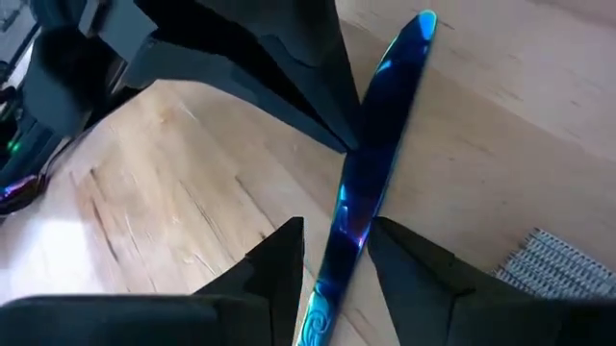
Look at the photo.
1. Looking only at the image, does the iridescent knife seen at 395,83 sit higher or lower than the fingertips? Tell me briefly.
In the image, the iridescent knife seen at 395,83 appears higher than the fingertips.
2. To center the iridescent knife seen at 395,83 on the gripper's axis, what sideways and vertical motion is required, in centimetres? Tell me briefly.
Go 1.9 cm to the right and 4.9 cm up.
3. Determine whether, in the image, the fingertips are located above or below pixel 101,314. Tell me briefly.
In the image, the fingertips are above pixel 101,314.
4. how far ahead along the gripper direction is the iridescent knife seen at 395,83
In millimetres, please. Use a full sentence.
Depth-wise, along the approach, the iridescent knife seen at 395,83 lies in front of the fingers by 14 mm.
